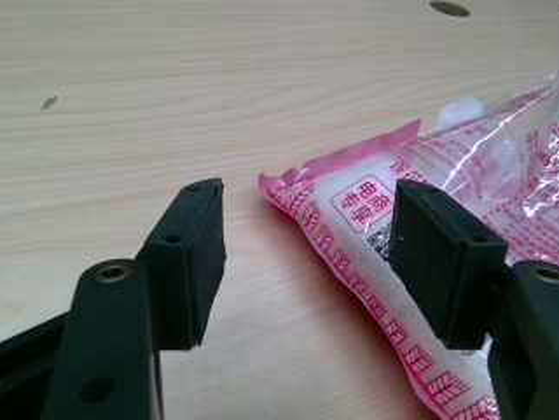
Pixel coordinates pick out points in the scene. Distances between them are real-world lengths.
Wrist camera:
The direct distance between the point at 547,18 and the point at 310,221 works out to 53.0 cm.
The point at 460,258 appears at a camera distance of 7.5 cm.
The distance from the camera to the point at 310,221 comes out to 18.4 cm.
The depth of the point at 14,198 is 19.0 cm.
